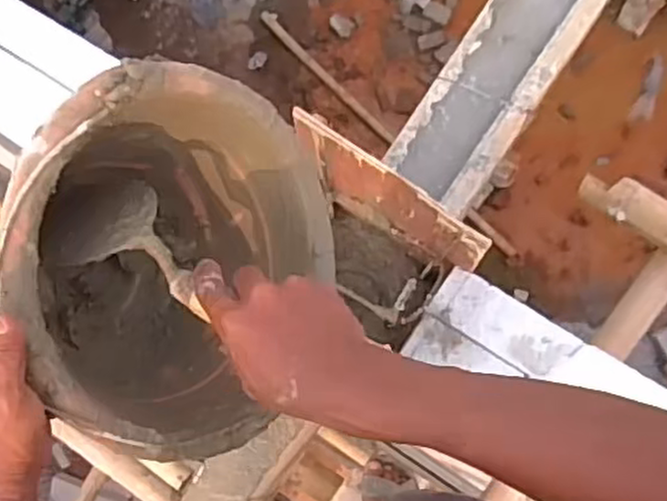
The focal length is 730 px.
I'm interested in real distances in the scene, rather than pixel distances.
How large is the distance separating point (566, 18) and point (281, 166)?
1108 millimetres

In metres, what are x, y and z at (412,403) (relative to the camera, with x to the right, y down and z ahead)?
(0.043, 0.086, 0.406)

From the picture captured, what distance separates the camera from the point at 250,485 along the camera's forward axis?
130.3 cm

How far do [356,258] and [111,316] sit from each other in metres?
0.561

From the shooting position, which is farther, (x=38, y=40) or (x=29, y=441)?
(x=38, y=40)

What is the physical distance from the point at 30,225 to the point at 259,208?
205mm

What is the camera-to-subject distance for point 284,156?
1.811 feet

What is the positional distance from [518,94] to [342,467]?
78.1 cm

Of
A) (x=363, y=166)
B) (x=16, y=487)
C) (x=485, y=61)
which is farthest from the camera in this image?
(x=485, y=61)

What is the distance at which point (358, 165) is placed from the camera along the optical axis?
93.2cm

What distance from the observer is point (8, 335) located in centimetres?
38.5

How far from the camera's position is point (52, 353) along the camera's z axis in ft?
1.378

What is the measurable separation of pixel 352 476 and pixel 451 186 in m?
0.569

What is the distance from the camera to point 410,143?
147.4 centimetres

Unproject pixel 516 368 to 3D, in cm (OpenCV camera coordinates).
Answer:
(23.5, 15.6, 96.8)

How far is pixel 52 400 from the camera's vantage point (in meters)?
0.415

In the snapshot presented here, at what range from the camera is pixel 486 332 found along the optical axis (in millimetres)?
985

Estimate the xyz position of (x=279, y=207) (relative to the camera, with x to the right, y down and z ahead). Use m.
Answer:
(-0.044, -0.032, 0.575)

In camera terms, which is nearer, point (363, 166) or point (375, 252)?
point (363, 166)

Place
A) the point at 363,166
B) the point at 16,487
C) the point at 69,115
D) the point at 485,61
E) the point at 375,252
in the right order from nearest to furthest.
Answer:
the point at 16,487, the point at 69,115, the point at 363,166, the point at 375,252, the point at 485,61

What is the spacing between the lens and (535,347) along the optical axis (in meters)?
0.973

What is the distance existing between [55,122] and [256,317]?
16.6 centimetres

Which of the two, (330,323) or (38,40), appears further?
(38,40)
